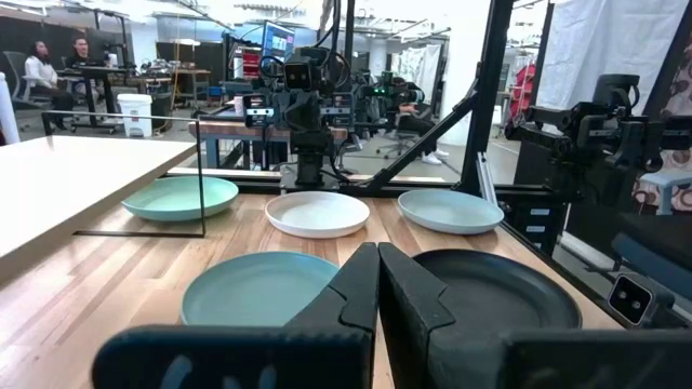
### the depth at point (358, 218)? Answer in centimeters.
62.5

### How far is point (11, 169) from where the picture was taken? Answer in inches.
13.1

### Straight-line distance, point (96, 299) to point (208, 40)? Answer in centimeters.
457.9

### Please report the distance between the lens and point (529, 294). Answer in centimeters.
42.8

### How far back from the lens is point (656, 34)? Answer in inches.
76.9

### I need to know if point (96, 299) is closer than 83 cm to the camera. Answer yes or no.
yes

